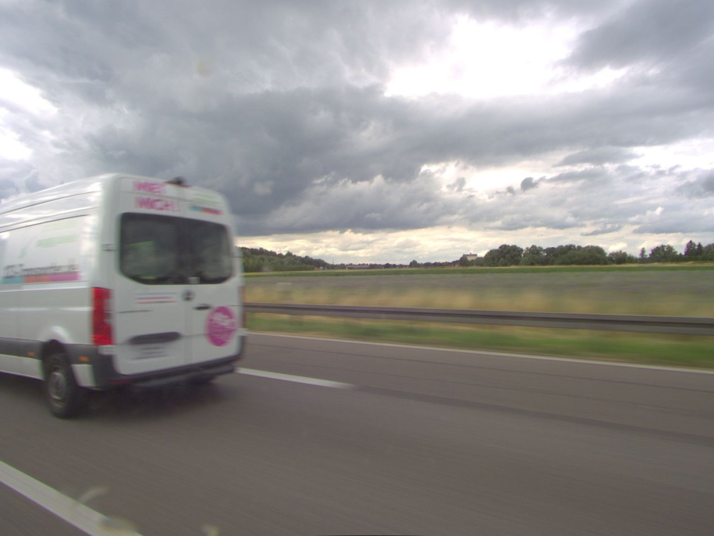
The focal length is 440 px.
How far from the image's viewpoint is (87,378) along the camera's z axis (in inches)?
180

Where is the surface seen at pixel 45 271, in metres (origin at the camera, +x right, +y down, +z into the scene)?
(-3.60, 0.04, 5.18)

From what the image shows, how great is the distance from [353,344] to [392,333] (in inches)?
55.4

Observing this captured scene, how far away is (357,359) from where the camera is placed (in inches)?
317

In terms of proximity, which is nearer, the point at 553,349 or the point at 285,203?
the point at 285,203

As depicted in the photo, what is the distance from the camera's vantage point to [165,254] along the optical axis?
402 cm

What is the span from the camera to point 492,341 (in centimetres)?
949

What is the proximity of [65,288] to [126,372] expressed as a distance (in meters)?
1.51

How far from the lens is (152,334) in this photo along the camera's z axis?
4011 mm

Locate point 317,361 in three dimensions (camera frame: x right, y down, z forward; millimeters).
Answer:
(-699, 1627, 7955)

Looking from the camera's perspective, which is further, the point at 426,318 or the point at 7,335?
the point at 426,318

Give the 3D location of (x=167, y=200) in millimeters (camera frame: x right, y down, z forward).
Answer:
(-1759, -602, 4145)

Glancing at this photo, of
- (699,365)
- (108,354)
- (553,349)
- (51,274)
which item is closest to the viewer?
(108,354)

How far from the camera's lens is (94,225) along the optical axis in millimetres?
4702

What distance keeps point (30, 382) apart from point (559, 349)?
29.4 feet

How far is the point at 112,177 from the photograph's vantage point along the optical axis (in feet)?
15.5

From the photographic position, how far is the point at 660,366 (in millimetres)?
7236

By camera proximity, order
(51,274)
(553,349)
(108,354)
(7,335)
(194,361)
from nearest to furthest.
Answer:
1. (194,361)
2. (108,354)
3. (51,274)
4. (7,335)
5. (553,349)

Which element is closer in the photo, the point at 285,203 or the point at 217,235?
the point at 285,203

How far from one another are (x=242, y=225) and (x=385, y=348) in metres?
5.36

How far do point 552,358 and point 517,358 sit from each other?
654 millimetres

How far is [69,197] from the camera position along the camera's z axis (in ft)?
16.8

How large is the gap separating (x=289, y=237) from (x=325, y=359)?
3.15 m
